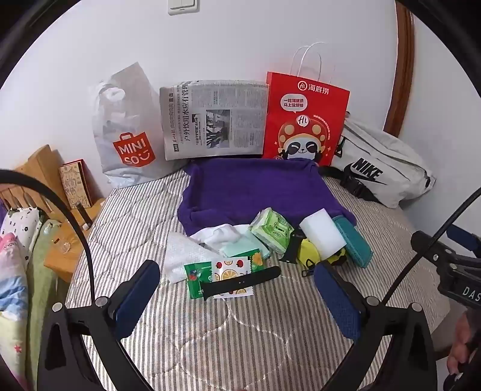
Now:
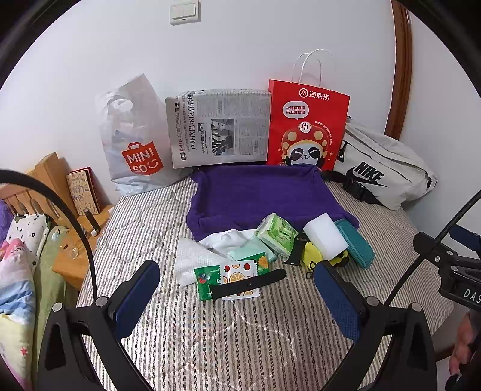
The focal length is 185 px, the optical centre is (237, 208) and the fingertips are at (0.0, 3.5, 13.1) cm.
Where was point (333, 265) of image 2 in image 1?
[331, 263]
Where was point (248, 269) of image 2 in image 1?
[241, 266]
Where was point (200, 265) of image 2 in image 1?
[190, 261]
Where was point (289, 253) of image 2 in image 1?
[284, 250]
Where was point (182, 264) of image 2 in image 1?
[172, 260]
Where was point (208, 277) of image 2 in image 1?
[199, 274]
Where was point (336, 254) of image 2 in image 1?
[333, 252]
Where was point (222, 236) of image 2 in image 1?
[214, 230]
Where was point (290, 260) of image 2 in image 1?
[286, 257]
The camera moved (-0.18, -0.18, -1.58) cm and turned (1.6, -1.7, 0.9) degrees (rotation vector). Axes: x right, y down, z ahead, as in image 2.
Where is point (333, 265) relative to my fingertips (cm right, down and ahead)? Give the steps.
In image 1: (331, 263)
Lens distortion: too large to triangulate
Depth by eye: about 29.0 cm
Right of the camera: about 17.3 cm
Down from the camera: about 10.2 cm
From the fingertips = (right, down, depth) - fingertips = (17.3, 10.2, 29.0) - (0.0, 3.5, 13.1) = (17.3, 6.7, 15.9) cm
Is that point where the fingertips would close? no
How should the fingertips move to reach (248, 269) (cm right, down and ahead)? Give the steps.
In image 1: (241, 266)
Lens distortion: small
Corrected for the turn = (241, 266) rotated by (-1.6, 1.7, -0.9) degrees = (248, 272)
Parallax in y = 272 - 269 = 3 px, too small to triangulate
Depth by eye: about 29.2 cm
Right of the camera: about 1.7 cm
Down from the camera: about 10.0 cm
From the fingertips = (right, down, depth) - fingertips = (1.7, 10.0, 29.2) - (0.0, 3.5, 13.1) = (1.7, 6.5, 16.1) cm
Is that point where the fingertips would close? no
